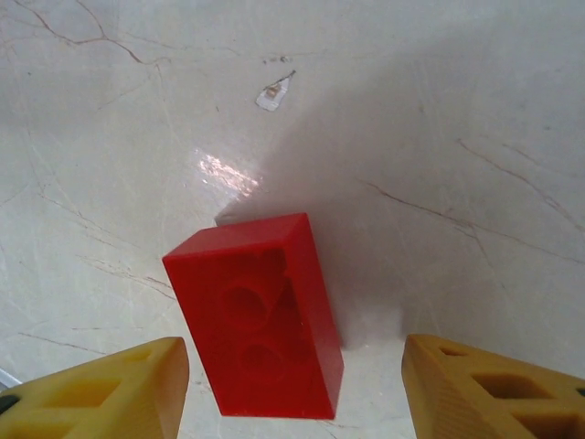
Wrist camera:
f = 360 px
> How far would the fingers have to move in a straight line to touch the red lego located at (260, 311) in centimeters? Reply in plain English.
Distance from the fingertips to the red lego located at (260, 311): 1.9 cm.
